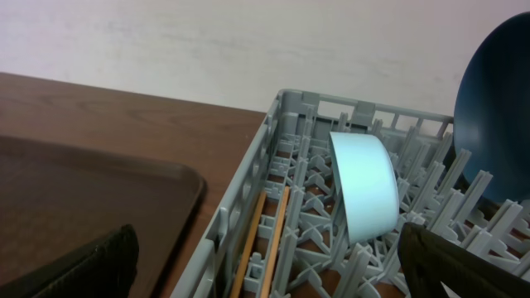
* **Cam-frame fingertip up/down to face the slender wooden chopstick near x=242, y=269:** Down
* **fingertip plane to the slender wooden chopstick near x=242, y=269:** 0.107 metres
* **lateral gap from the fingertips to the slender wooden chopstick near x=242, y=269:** 0.019 metres left
